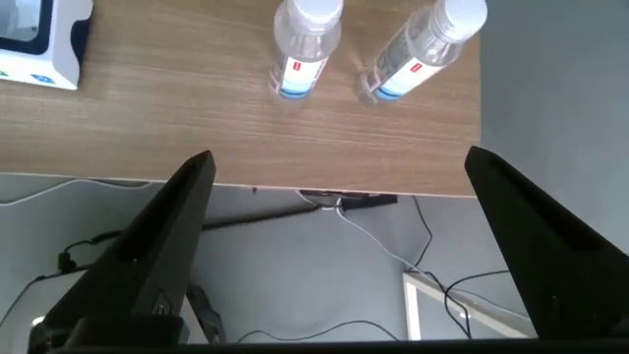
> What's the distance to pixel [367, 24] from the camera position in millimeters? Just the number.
448
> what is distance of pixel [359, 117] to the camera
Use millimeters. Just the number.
445
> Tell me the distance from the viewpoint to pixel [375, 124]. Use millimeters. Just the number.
448
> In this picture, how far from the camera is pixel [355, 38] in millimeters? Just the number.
445
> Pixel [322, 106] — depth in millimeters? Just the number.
436
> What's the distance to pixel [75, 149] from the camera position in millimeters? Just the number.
374
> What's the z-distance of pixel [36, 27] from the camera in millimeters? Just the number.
332
